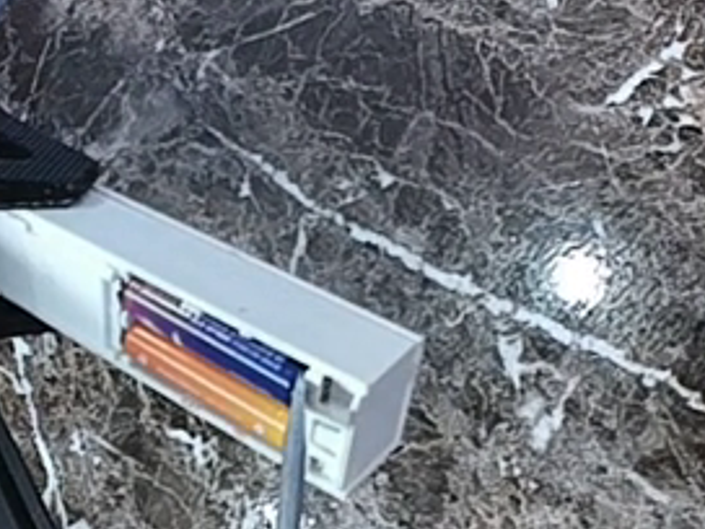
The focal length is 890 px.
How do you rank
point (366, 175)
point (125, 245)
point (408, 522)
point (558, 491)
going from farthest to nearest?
1. point (366, 175)
2. point (408, 522)
3. point (558, 491)
4. point (125, 245)

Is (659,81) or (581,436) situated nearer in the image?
(581,436)

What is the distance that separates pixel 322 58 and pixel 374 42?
0.027 m

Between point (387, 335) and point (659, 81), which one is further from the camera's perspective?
point (659, 81)

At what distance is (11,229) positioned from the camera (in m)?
0.189

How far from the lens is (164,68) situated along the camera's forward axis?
0.460 metres

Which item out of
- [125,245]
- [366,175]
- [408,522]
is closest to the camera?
[125,245]

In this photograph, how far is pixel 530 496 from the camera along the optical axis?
289mm

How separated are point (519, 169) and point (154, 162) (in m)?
0.193

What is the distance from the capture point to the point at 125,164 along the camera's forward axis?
0.447 metres

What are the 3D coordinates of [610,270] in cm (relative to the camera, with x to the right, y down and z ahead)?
(9.1, 0.1, 30.5)

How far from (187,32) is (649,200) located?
0.268 m

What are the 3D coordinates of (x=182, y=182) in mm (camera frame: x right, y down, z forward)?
(-81, -40, 422)

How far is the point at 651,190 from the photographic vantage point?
30.8 cm

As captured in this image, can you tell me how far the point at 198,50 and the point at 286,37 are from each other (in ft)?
0.183

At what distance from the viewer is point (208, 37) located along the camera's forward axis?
1.481 feet

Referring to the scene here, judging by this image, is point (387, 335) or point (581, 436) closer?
point (387, 335)

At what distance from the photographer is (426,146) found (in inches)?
14.20

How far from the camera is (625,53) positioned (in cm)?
33.2

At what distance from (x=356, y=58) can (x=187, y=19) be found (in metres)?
0.121

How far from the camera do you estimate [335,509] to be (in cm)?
32.2

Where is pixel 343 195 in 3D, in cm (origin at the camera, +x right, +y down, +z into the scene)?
(-0.4, -2.9, 37.3)

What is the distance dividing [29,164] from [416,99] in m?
0.215
